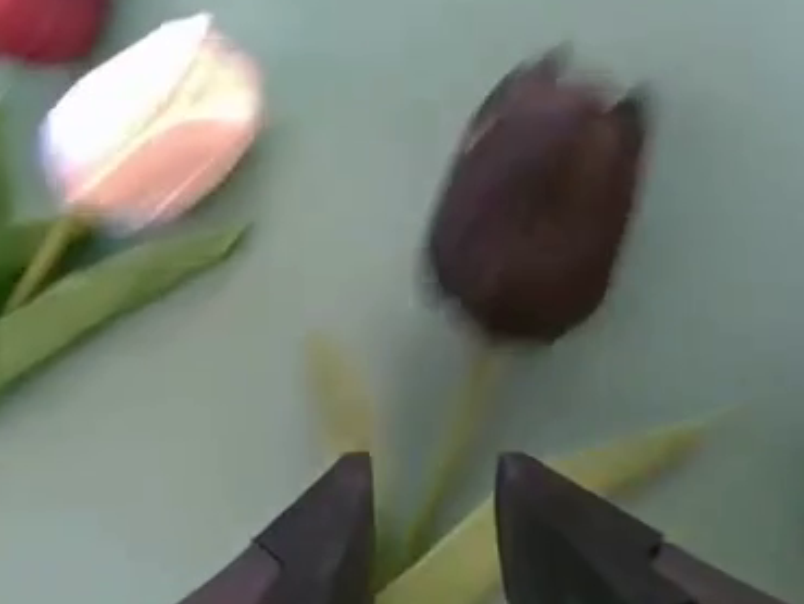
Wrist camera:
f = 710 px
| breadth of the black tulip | 31 mm |
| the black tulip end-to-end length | 43 mm |
